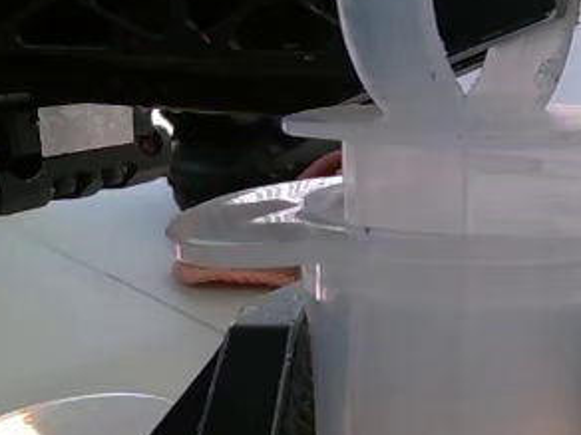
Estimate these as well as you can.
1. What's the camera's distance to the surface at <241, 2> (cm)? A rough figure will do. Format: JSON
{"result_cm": 9}
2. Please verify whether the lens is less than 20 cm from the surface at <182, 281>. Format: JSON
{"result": false}
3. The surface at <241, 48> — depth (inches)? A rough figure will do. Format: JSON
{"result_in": 3}
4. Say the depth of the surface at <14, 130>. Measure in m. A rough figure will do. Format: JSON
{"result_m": 0.12}
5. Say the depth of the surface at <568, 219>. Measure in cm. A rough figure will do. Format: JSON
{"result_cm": 7}
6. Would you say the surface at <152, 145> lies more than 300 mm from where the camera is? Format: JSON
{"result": false}
